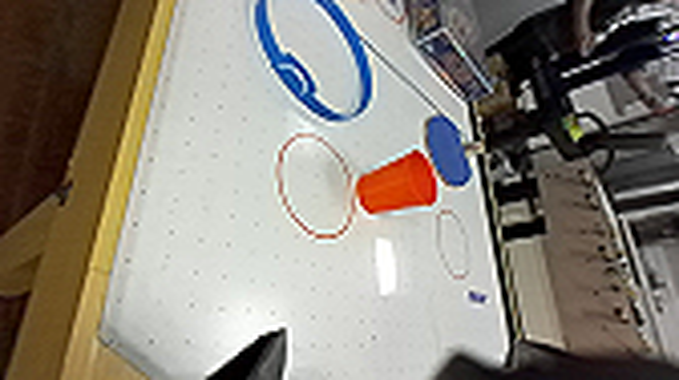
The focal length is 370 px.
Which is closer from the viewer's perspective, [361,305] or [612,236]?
[361,305]

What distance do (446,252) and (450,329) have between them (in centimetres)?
12.3

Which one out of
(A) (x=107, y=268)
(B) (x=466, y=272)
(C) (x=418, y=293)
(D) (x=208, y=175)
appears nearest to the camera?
(A) (x=107, y=268)

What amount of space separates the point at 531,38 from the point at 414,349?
217.0 cm

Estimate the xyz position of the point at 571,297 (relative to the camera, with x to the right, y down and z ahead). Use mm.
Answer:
(1164, 535, 1833)

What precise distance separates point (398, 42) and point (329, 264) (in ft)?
1.635

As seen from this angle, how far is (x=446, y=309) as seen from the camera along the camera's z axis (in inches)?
22.32

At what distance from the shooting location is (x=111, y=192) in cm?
24.2

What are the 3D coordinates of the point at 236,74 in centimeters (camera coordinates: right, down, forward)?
(-10.5, -11.8, 37.5)

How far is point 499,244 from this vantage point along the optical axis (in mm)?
800

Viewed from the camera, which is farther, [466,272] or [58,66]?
[58,66]

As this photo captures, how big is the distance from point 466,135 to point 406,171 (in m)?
0.503

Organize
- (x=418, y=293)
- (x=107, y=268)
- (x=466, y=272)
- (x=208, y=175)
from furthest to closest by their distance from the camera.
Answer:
(x=466, y=272) > (x=418, y=293) > (x=208, y=175) > (x=107, y=268)

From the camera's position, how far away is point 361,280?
432 millimetres

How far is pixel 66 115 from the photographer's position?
3.132ft

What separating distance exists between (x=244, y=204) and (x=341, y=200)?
140 mm

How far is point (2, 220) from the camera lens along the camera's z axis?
0.804m

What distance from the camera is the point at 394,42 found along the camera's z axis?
2.290ft

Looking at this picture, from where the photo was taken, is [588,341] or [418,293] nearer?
[418,293]

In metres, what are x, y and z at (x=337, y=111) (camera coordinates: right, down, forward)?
(-0.002, -0.107, 0.494)

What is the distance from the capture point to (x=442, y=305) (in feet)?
1.842

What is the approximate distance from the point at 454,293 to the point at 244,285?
406mm

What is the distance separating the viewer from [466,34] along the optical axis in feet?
2.716
